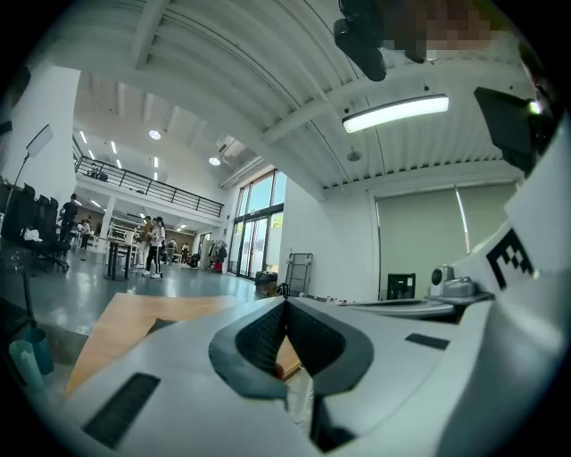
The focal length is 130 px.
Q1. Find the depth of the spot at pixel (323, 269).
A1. The depth is 111.8 in.

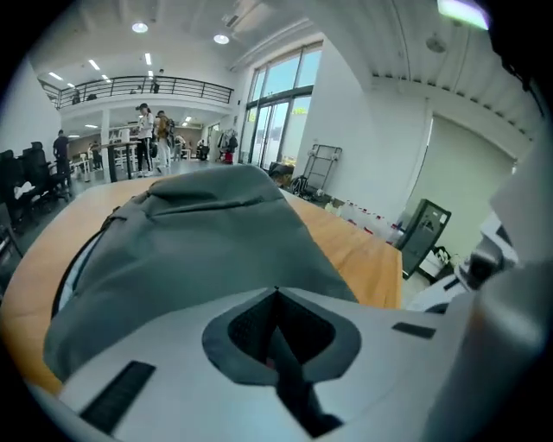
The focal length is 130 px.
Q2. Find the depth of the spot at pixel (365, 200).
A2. The depth is 81.9 in.

